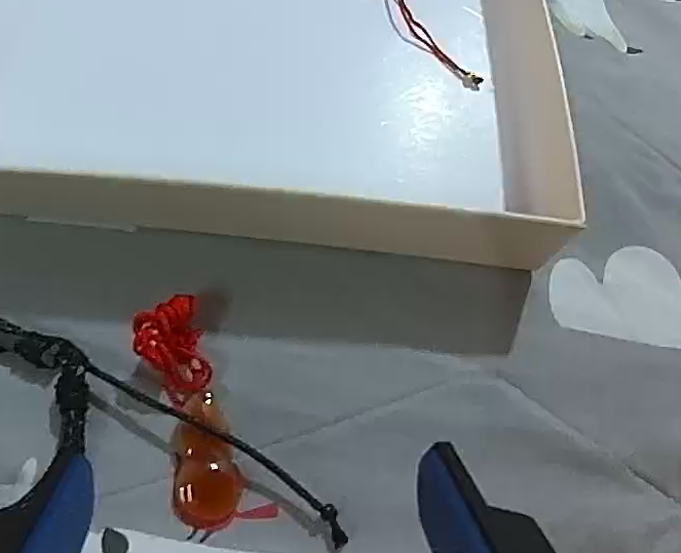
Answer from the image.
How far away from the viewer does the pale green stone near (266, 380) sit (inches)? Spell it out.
Not found.
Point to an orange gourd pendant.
(203, 464)
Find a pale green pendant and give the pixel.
Not in the image.
